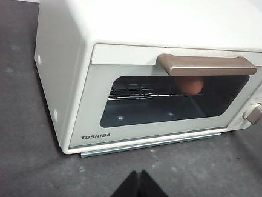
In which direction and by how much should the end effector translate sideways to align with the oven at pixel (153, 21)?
My estimate is 0.015 meters right.

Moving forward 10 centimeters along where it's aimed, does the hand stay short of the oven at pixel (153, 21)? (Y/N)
Y

